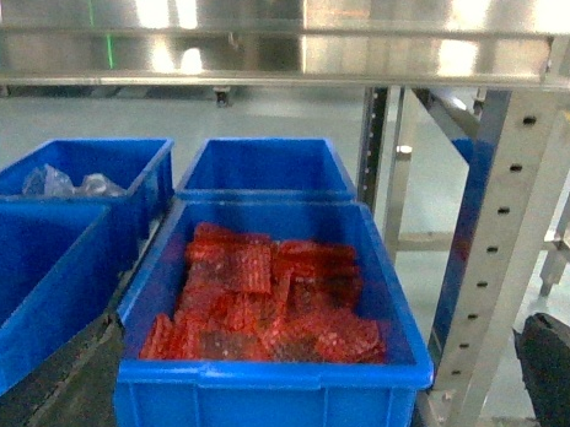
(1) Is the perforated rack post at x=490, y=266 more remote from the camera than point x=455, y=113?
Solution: No.
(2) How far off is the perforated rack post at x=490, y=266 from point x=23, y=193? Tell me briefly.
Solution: They're about 99.1 cm apart.
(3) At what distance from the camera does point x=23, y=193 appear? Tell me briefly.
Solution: 109.9 cm, roughly.
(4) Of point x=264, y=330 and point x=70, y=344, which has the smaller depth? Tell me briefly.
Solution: Point x=70, y=344 is in front.
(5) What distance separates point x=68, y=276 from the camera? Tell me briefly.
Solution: Maybe 69.7 cm.
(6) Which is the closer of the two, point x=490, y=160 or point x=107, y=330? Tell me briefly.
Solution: I'd say point x=107, y=330.
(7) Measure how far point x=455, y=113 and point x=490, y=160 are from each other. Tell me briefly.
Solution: Estimated: 30.3 cm.
